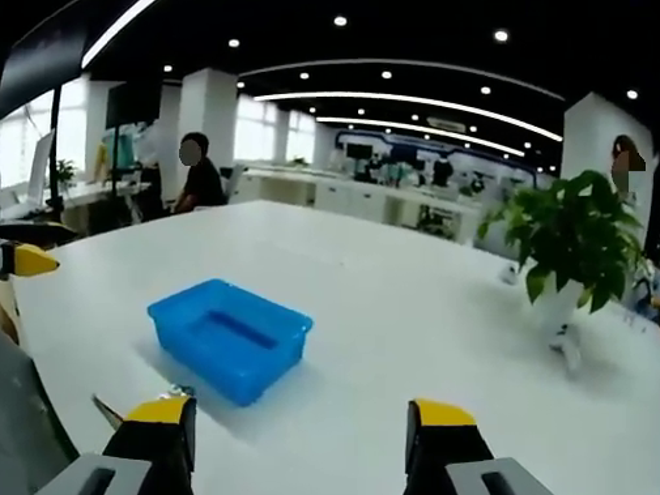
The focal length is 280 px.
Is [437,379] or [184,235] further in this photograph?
[184,235]

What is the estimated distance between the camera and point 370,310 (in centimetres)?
45.6

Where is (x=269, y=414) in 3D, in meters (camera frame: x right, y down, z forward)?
(-0.054, 0.160, 0.226)

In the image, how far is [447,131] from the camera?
463.6cm

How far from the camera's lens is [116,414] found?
0.17m

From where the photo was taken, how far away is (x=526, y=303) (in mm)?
561

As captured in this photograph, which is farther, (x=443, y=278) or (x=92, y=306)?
(x=443, y=278)

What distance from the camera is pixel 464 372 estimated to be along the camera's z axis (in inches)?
12.48

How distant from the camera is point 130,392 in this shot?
0.20 m

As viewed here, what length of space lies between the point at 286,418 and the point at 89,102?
4679 mm

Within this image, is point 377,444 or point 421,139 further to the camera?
point 421,139

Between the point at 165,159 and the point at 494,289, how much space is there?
4719 mm

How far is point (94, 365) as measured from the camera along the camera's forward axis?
214 mm

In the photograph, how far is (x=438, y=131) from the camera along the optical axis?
4689 mm

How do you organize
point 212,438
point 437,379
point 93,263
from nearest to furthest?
point 212,438, point 437,379, point 93,263

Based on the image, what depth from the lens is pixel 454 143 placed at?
4632 mm

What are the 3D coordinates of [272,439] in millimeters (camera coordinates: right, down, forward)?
(-47, 170, 199)

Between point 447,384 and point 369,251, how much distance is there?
0.50 meters

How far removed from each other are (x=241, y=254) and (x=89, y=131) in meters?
4.18

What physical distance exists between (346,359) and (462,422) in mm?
265

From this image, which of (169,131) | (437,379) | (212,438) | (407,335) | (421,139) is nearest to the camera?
(212,438)

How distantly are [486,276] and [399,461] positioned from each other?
2.167 feet

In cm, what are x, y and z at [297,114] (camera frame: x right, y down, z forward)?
(-60.5, -275.7, 522.0)
